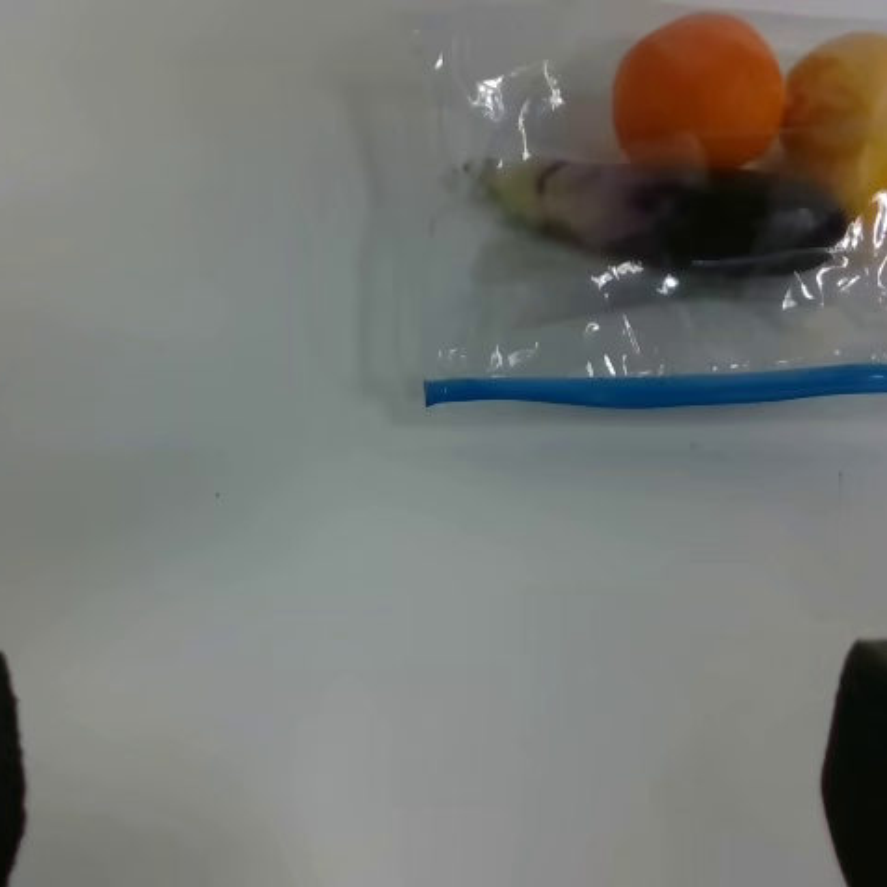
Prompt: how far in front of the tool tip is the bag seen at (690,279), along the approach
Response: 15.1 in

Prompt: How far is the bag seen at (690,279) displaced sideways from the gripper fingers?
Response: right 4.9 in

